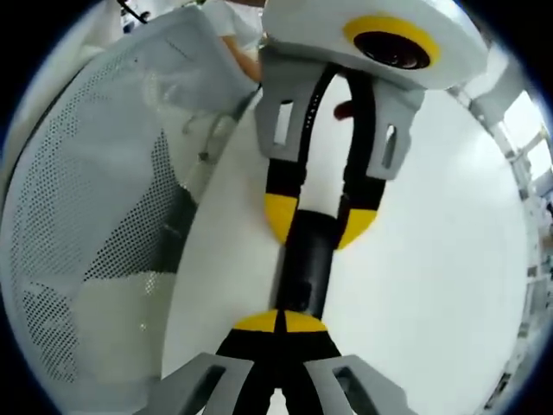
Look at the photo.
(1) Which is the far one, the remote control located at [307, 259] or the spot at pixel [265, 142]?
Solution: The remote control located at [307, 259]
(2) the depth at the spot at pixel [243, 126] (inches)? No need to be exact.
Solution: ~7 in
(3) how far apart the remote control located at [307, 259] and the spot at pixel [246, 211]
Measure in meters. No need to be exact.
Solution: ~0.07 m
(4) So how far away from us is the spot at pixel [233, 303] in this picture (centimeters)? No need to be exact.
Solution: ~14 cm
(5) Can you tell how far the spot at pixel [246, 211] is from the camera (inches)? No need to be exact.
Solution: ~6 in
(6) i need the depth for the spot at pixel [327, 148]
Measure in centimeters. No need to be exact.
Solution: ~18 cm
